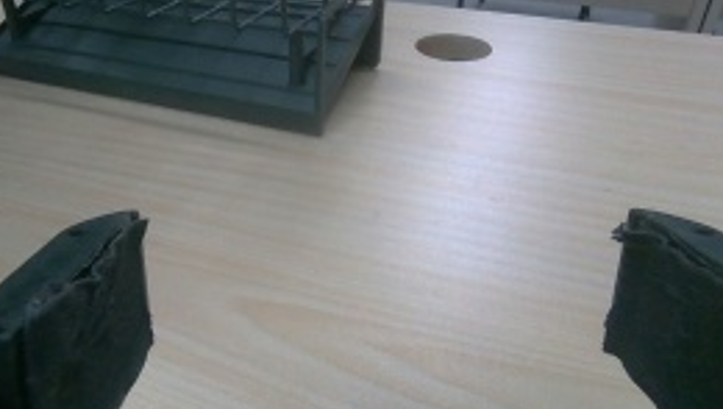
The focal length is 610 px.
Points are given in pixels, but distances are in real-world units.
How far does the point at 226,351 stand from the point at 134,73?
0.650 feet

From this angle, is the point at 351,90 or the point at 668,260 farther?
the point at 351,90

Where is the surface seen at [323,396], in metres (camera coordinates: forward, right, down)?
(0.174, -0.011, 0.055)

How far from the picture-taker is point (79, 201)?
24.8cm

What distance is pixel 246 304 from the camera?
0.665ft

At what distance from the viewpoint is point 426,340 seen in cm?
19.3

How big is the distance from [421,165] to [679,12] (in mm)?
1421

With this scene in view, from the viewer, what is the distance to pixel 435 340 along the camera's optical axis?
19.4 centimetres

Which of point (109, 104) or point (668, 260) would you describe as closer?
point (668, 260)

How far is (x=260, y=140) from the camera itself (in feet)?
0.969

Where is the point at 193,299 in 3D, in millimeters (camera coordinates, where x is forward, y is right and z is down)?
(204, -58, 32)

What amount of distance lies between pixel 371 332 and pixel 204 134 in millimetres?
151

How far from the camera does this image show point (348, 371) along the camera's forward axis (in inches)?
7.18

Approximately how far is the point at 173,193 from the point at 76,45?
0.152m

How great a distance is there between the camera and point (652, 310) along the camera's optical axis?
0.089 metres

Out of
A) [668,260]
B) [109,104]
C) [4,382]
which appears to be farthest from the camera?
[109,104]

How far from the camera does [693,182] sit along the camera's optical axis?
0.276m

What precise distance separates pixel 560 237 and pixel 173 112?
20.3 centimetres

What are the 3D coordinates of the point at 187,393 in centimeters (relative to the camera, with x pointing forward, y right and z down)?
(17.3, -5.0, 5.5)

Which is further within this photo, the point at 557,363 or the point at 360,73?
the point at 360,73

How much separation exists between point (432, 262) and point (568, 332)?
52 mm

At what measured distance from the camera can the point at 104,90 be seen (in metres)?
0.331

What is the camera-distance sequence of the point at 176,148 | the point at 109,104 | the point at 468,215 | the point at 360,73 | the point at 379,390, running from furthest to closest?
1. the point at 360,73
2. the point at 109,104
3. the point at 176,148
4. the point at 468,215
5. the point at 379,390
